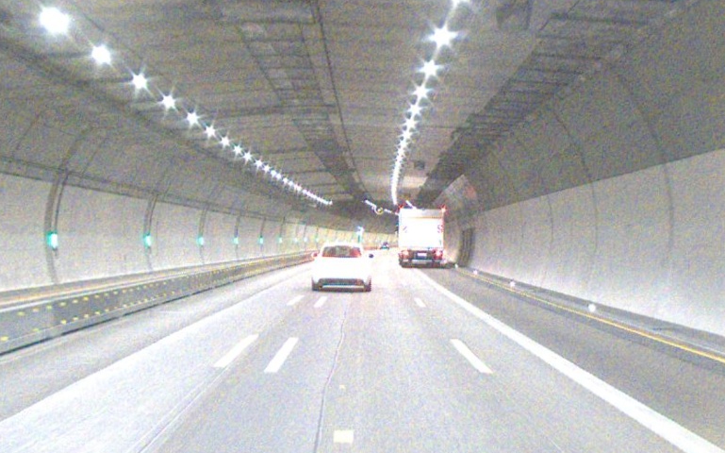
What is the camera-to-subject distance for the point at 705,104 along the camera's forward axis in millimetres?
25477

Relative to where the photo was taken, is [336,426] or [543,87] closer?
[336,426]

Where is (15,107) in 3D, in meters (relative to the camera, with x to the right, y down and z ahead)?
(-8.47, -2.77, 37.39)

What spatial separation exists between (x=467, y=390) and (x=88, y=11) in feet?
39.8

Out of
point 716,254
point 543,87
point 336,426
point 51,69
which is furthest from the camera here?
point 543,87

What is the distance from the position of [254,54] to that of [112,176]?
24188 millimetres

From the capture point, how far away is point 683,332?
25110 mm

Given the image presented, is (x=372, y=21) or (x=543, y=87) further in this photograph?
(x=543, y=87)

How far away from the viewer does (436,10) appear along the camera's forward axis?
25.7 meters

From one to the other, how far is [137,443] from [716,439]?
455 centimetres

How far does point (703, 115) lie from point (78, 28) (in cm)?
1102

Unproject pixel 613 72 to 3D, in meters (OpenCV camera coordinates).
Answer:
(5.03, -2.95, 30.47)

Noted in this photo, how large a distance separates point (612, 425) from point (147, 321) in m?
16.4

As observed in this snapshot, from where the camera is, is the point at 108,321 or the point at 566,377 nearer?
the point at 566,377

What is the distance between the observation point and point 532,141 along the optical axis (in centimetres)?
4766

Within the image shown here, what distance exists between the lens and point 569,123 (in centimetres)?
3921

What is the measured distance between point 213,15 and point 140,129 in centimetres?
2236

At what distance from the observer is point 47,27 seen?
88.9 feet

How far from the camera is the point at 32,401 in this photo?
14397 millimetres

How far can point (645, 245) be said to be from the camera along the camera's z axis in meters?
33.2

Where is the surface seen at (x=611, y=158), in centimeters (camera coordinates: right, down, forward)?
(592, -154, 3609)

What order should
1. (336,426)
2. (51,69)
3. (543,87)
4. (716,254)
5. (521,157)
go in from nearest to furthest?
(336,426), (716,254), (51,69), (543,87), (521,157)

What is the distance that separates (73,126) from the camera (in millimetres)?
44594
